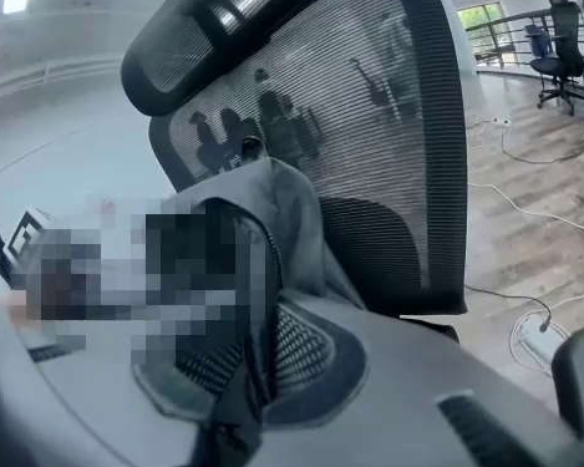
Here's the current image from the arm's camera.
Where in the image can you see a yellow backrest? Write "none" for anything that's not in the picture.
none

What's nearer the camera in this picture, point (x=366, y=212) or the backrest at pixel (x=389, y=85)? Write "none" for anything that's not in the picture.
The backrest at pixel (x=389, y=85).

